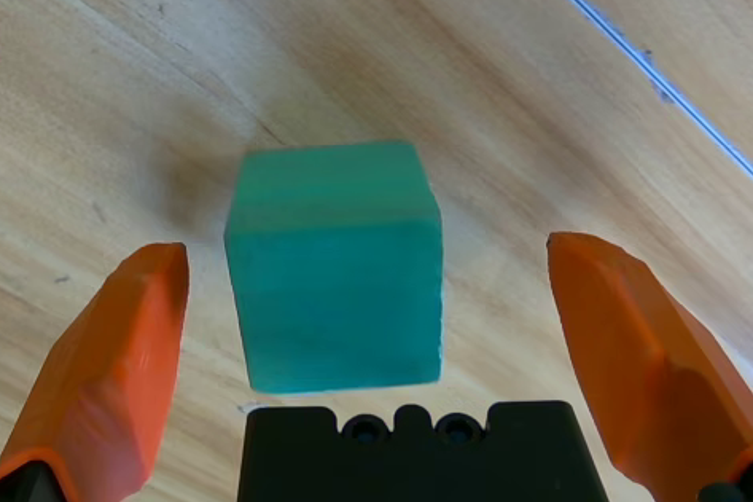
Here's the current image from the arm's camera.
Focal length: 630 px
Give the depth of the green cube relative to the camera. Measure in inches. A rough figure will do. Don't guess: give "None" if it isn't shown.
5 inches

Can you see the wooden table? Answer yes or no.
yes

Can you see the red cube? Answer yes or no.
no

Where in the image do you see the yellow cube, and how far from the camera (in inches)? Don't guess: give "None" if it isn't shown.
None

